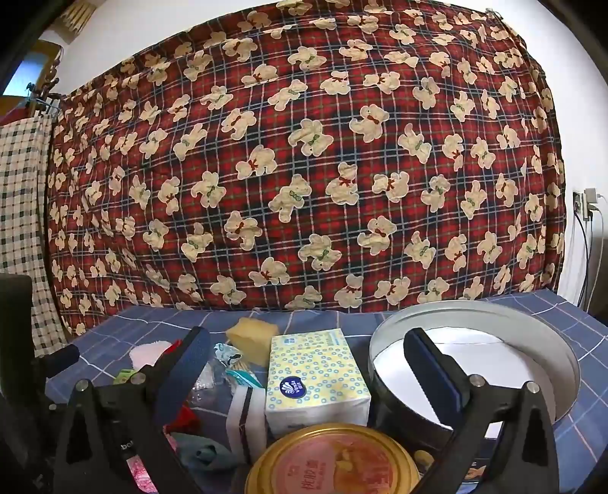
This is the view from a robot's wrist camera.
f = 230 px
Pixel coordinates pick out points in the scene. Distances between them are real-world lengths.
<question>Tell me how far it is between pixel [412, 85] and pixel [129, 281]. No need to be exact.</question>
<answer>82 centimeters</answer>
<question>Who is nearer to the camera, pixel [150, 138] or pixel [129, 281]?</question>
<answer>That's pixel [150, 138].</answer>
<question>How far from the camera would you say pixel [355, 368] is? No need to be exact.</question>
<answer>Around 21 centimeters.</answer>
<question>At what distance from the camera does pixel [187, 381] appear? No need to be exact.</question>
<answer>It's 8 centimeters away.</answer>
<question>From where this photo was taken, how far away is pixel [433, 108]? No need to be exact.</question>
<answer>Maybe 34 centimeters.</answer>
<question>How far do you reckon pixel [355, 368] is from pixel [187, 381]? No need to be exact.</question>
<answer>~17 centimeters</answer>
